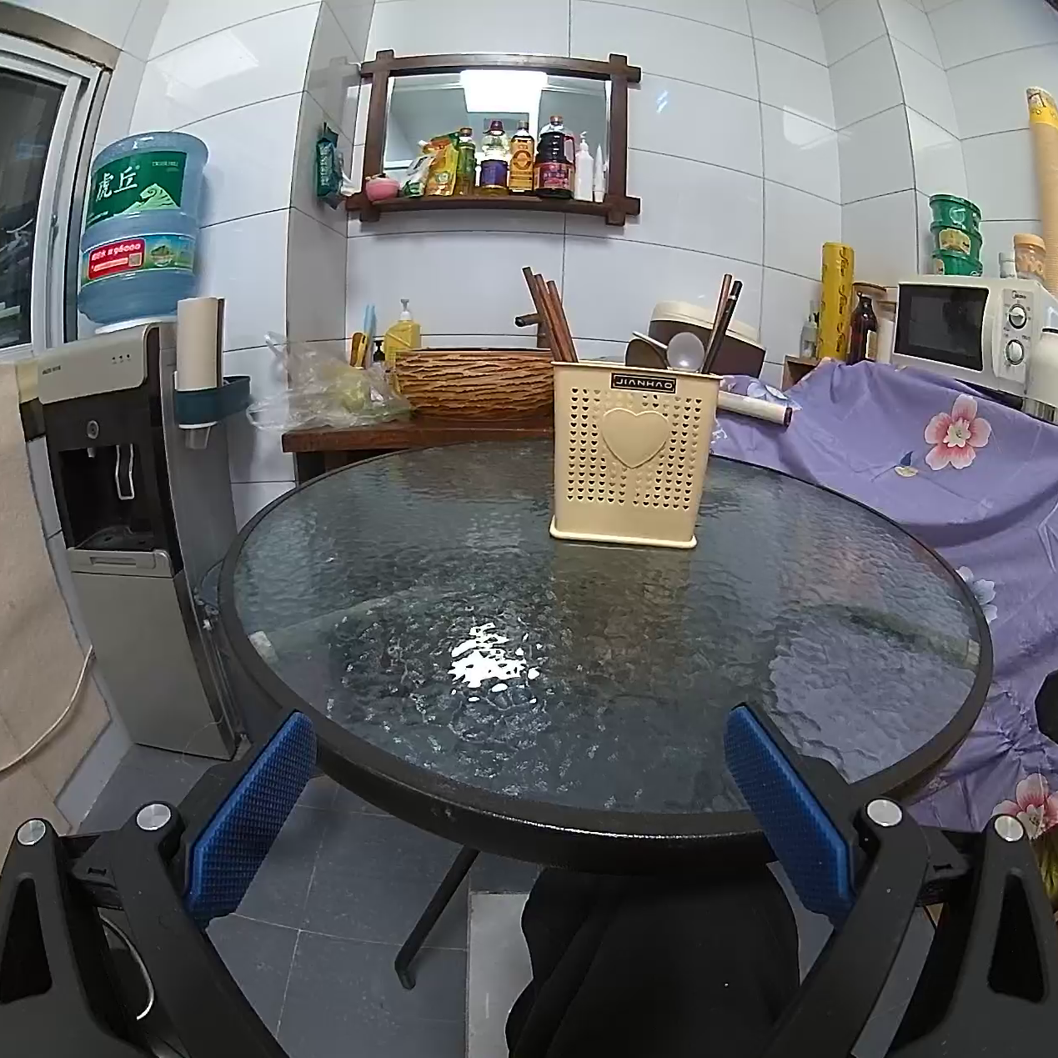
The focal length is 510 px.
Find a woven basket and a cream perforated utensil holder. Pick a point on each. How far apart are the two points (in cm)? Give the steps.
Woven basket: pixel (441, 382), depth ≈ 94.6 cm
Cream perforated utensil holder: pixel (631, 430), depth ≈ 40.6 cm
Difference in the image plane ≈ 34.4 cm
Depth difference = 94.6 - 40.6 = 54.0 cm
Distance = sqrt(difference in the image plane^2 + depth difference^2) = sqrt(34.4^2 + 54.0^2) = 64.0 cm
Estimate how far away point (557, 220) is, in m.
1.156
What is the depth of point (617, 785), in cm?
20.9
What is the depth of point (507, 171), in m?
1.025
